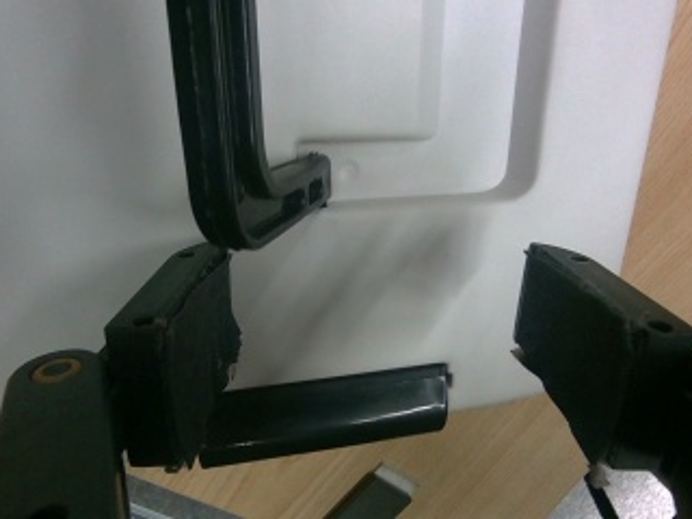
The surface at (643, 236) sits 6 in from the camera.
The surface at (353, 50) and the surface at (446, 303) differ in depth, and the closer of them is the surface at (353, 50).
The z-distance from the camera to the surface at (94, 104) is 4 in.
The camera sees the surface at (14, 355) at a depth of 4 in.
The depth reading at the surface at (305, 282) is 4 in.
